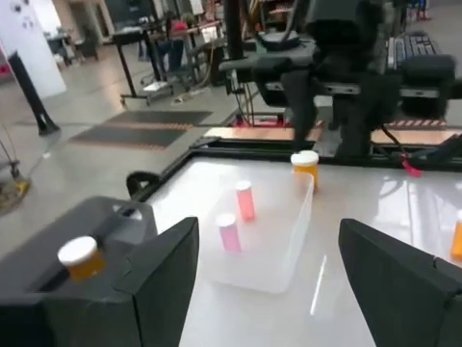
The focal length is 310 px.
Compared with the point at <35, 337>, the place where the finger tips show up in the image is higher.
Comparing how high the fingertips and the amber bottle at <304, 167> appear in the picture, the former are lower.
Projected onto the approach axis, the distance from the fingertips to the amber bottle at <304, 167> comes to 38.9 cm.
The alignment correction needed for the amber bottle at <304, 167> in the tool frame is 9.0 cm right and 10.5 cm down.
